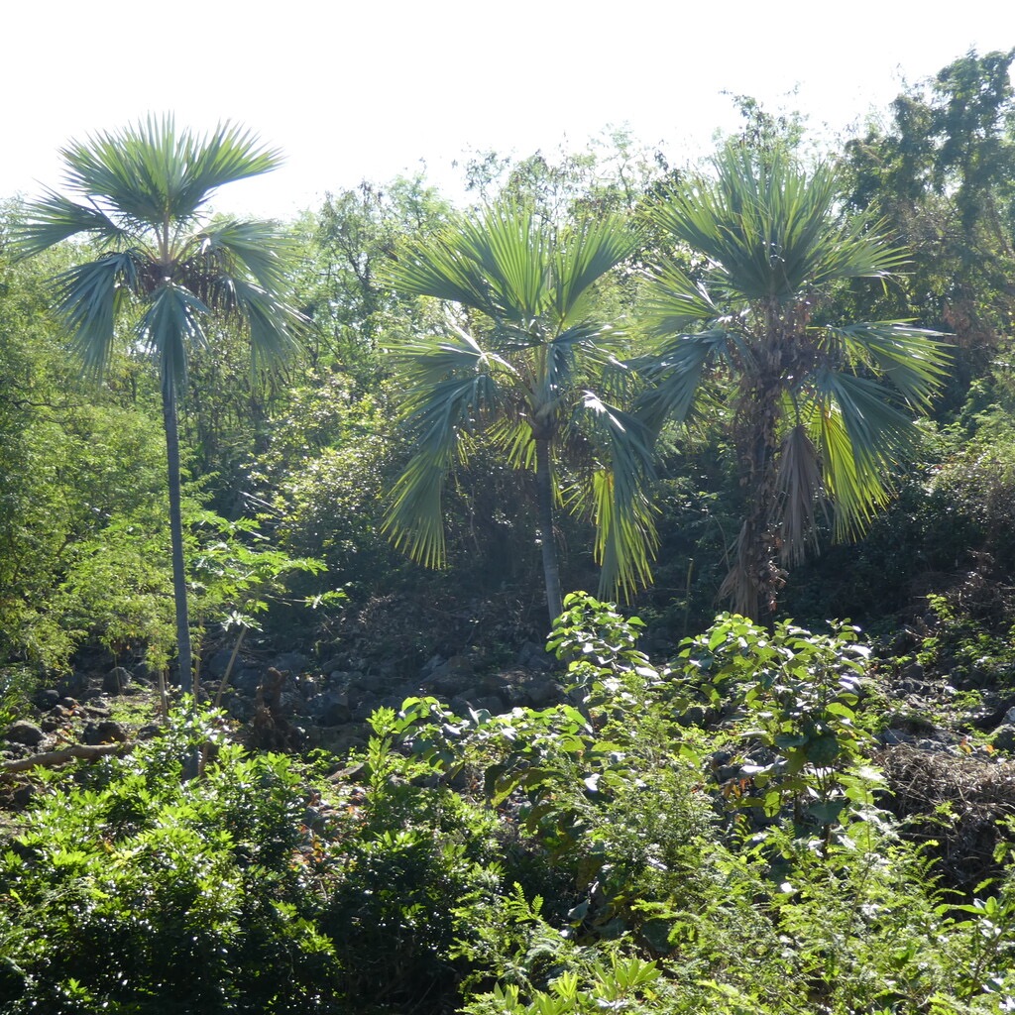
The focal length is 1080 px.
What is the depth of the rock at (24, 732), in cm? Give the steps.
Opposite edges: (7, 728), (45, 739)
Actual size ≈ 34.8 cm
Size in pixels = sqrt((45 - 7)^2 + (739 - 728)^2) = 40 px
Distance from the camera = focal length * actual size / size in pixels = 1080 * 34.8 / 40 = 939.6 cm
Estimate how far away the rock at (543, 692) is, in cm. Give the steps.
Opposite edges: (523, 692), (563, 692)
Actual size ≈ 36.8 cm
Size in pixels = 563 - 523 = 40 px
Distance from the camera = focal length * actual size / size in pixels = 1080 * 36.8 / 40 = 993.6 cm
